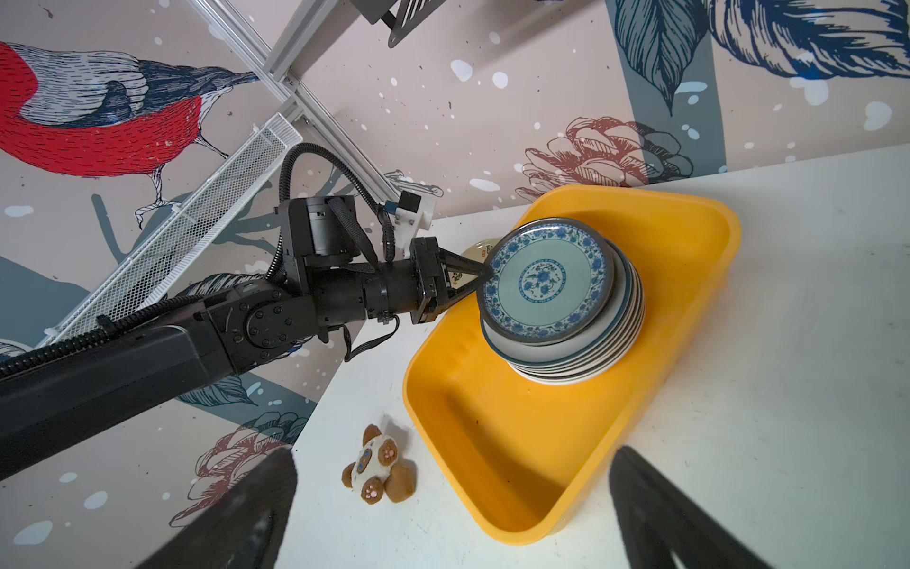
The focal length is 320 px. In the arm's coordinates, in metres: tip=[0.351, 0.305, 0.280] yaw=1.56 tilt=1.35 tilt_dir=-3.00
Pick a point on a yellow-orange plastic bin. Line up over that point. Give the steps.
Yellow-orange plastic bin: pixel (523, 441)
Going straight down, the gripper lands: below the image
Gap right in the image ≈ -0.082 m
Gap up in the image ≈ 0.113 m
Image right, in the arm's axes = (cos(yaw), sin(yaw)) = (cos(1.56), sin(1.56)) = (0.011, 1.000)
Image up, in the arm's axes = (-sin(yaw), cos(yaw)) = (-1.000, 0.011)
Move = gap right · image right + gap up · image up = -0.082 · (0.011, 1.000) + 0.113 · (-1.000, 0.011) = (-0.114, -0.081) m
New position = tip + move = (0.351, 0.305) + (-0.114, -0.081) = (0.237, 0.224) m
Length of the move = √((-0.114)² + (-0.081)²) = 0.140 m
Lined up before the move (within 0.02 m)? 0.140 ≥ 0.02, so no
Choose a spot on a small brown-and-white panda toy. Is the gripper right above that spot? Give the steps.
Small brown-and-white panda toy: pixel (377, 475)
Going straight down, the gripper lands: below the image
Gap right in the image ≈ -0.276 m
Gap up in the image ≈ 0.112 m
Image right, in the arm's axes = (cos(yaw), sin(yaw)) = (cos(1.56), sin(1.56)) = (0.011, 1.000)
Image up, in the arm's axes = (-sin(yaw), cos(yaw)) = (-1.000, 0.011)
Move = gap right · image right + gap up · image up = -0.276 · (0.011, 1.000) + 0.112 · (-1.000, 0.011) = (-0.115, -0.275) m
New position = tip + move = (0.351, 0.305) + (-0.115, -0.275) = (0.236, 0.030) m
Length of the move = √((-0.115)² + (-0.275)²) = 0.298 m
Lined up (within 0.02 m)? 0.298 ≥ 0.02, so no
